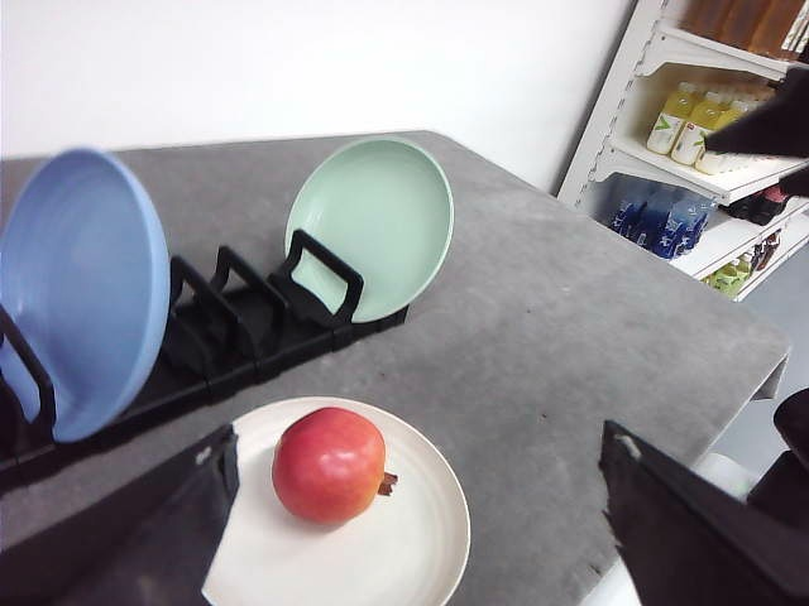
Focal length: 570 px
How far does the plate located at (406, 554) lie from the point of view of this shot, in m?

Approximately 0.420 meters.

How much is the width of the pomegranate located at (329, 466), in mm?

Approximately 77 millimeters.

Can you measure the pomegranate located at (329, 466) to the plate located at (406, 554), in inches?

About 3.9 inches.

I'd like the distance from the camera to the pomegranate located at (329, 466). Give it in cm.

38.0 centimeters, roughly.

